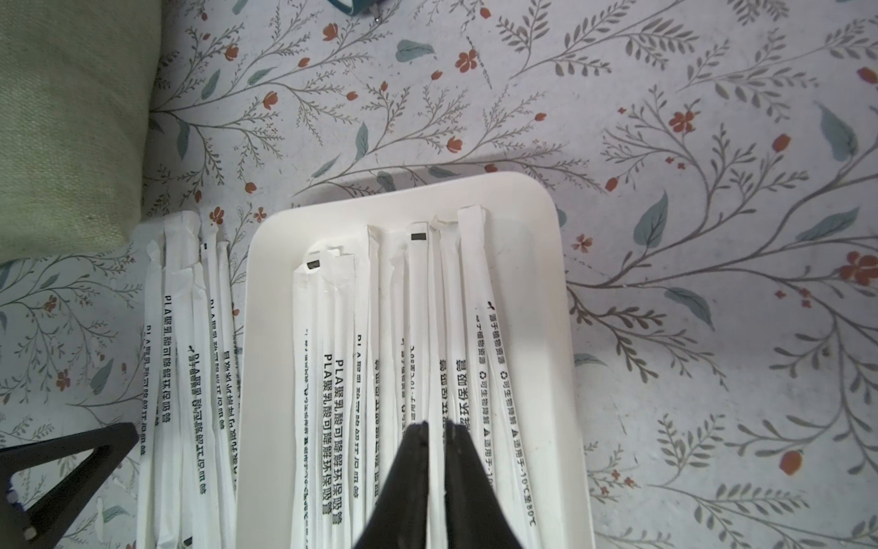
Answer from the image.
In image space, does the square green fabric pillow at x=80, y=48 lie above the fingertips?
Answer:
Yes.
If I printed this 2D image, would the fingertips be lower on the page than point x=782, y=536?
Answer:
No.
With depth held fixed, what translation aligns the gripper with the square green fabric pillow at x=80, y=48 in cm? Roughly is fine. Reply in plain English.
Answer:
Translate 24 centimeters left and 12 centimeters up.
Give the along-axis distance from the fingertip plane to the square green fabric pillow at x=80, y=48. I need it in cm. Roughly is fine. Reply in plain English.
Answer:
Approximately 18 centimeters.
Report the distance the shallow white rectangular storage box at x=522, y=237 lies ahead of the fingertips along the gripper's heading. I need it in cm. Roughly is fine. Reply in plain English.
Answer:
About 12 centimeters along the axis.
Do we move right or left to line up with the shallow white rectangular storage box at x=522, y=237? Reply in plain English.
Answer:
Right, that's it.
